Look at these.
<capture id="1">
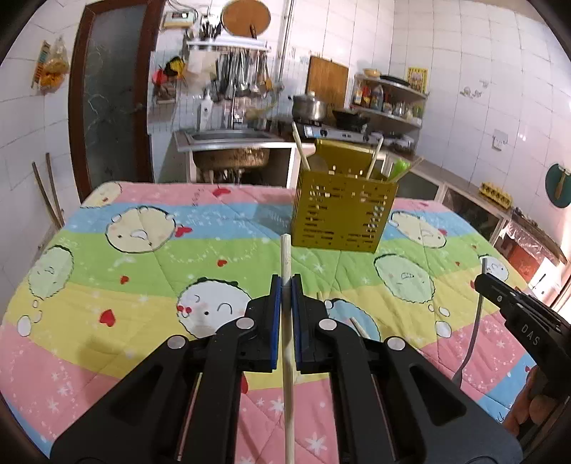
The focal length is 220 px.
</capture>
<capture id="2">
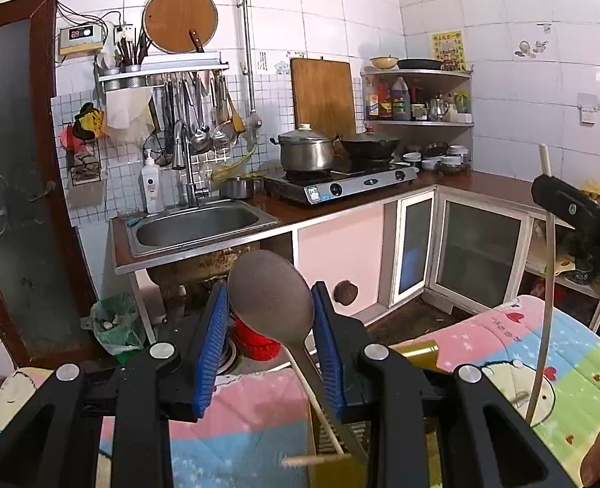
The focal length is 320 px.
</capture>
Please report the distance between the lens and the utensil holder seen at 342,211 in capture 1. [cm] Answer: Estimated at 33.0 centimetres.
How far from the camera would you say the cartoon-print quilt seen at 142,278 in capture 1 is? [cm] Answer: It's about 24.2 centimetres away.
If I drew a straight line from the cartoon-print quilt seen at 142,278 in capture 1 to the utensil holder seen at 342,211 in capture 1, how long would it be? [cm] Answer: It comes to 30.5 centimetres.
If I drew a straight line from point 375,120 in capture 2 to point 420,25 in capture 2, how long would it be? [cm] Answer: Just about 90.0 centimetres.
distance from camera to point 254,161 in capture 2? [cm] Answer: About 154.6 centimetres.
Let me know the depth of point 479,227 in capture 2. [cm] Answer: The camera is 143.2 centimetres from point 479,227 in capture 2.
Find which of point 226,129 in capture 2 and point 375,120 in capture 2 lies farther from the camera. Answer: Point 375,120 in capture 2 is the farther one.
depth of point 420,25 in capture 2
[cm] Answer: 179.0 centimetres.
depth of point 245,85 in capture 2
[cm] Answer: The depth is 141.0 centimetres.
